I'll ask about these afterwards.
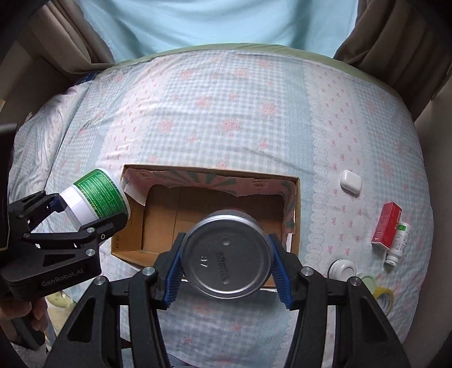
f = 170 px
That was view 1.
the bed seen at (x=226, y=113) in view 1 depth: 15.4 inches
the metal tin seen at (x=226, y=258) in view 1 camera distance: 3.5 inches
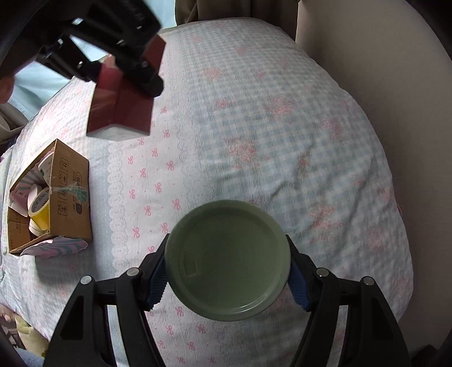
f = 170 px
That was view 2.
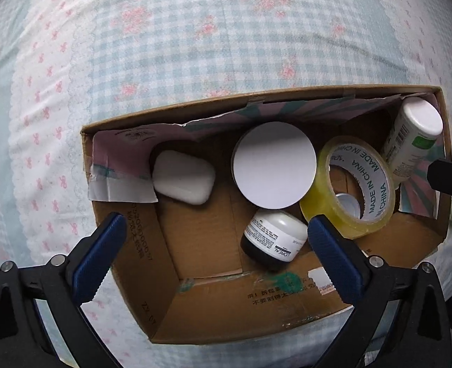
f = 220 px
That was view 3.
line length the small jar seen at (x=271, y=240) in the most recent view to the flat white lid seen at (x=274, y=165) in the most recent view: 2.4 inches
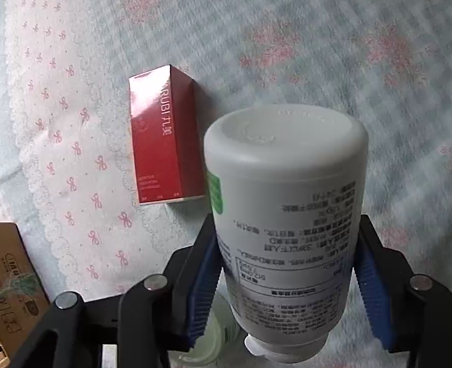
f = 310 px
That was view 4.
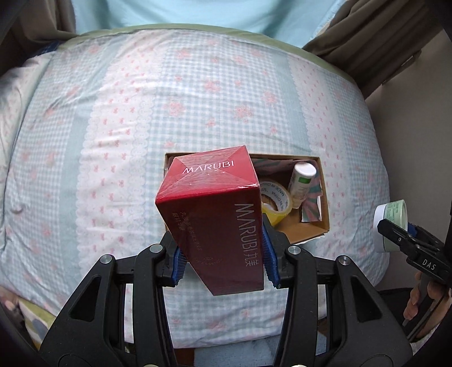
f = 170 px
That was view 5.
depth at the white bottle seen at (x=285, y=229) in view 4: 2.9 inches
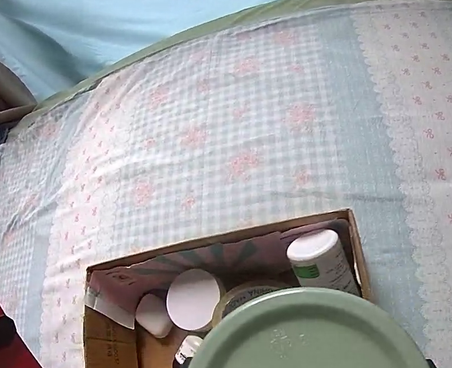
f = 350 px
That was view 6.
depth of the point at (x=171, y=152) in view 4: 8.8 inches
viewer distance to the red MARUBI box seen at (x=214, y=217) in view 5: 2.8 inches
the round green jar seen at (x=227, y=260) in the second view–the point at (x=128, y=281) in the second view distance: 2.0 inches
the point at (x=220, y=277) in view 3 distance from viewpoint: 8.7 inches
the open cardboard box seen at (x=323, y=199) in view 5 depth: 12.8 inches
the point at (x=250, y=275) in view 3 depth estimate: 8.2 inches
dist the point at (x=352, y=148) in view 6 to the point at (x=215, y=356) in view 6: 15.6 inches
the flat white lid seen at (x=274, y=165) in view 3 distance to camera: 6.3 inches
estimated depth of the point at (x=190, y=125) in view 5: 15.2 inches
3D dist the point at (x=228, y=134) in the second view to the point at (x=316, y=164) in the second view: 5.4 inches
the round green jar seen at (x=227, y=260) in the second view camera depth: 3.2 inches
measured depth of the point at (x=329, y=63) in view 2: 15.6 inches
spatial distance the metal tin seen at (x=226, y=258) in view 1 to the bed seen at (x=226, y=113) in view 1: 15.0 inches
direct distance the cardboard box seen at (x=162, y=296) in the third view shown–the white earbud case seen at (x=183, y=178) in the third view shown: 4.5 inches
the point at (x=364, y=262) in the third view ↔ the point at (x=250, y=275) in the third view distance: 6.1 inches
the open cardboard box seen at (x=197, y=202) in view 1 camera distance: 13.8 inches
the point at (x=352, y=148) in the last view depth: 16.9 inches
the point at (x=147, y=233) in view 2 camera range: 8.9 inches
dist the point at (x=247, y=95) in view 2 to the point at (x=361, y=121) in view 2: 9.1 inches
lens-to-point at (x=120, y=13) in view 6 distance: 36.1 inches
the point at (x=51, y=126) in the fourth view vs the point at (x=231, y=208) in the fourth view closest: The point at (x=231, y=208) in the fourth view
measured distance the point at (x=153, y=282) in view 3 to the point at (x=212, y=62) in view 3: 8.5 inches
